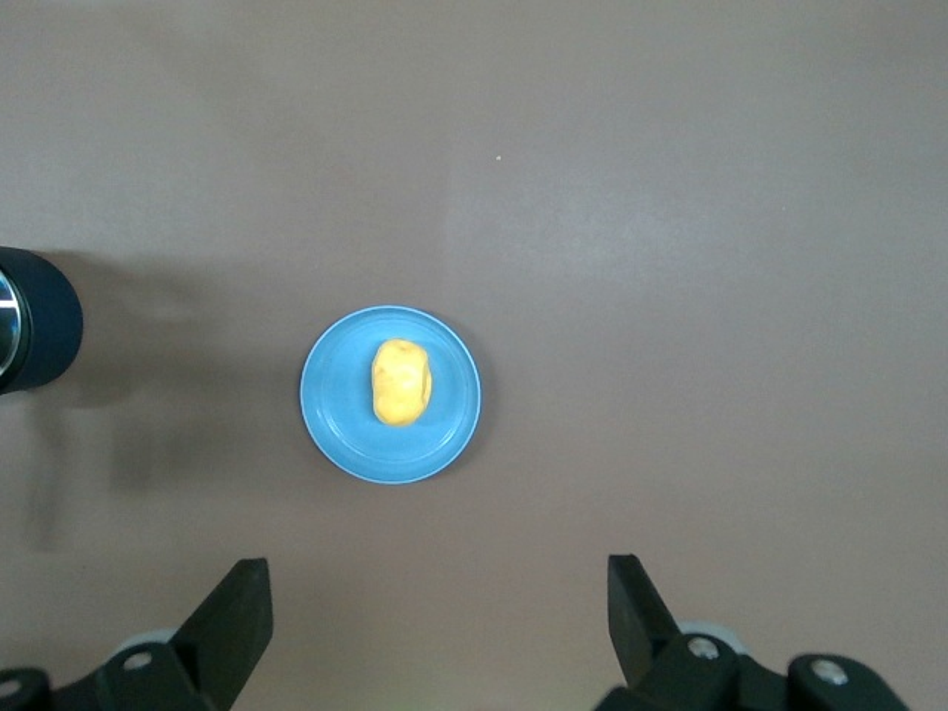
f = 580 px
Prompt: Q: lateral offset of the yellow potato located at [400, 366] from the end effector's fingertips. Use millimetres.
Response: left: 65 millimetres

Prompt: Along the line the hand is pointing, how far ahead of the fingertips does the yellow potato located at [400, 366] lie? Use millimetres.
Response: roughly 440 millimetres

